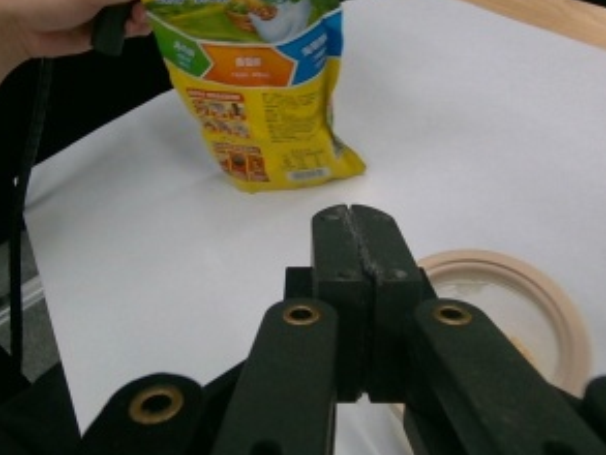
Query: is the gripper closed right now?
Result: yes, it's closed
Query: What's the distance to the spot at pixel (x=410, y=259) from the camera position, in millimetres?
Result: About 87 mm.
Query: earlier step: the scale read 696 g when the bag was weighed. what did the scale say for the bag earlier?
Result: 696 g
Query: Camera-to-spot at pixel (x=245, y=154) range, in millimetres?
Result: About 349 mm.
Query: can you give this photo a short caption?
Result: a dark gripper reaches over a white table with a colorful snack-style bag and a round, tan-rimmed dish.
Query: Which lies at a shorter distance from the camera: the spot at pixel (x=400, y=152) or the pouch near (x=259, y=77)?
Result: The pouch near (x=259, y=77).
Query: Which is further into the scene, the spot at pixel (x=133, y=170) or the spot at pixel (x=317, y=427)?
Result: The spot at pixel (x=133, y=170).
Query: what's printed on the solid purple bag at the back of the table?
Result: the bag isn't purple, it's mostly yellow with green, orange and blue sections and some printed text and pictures.
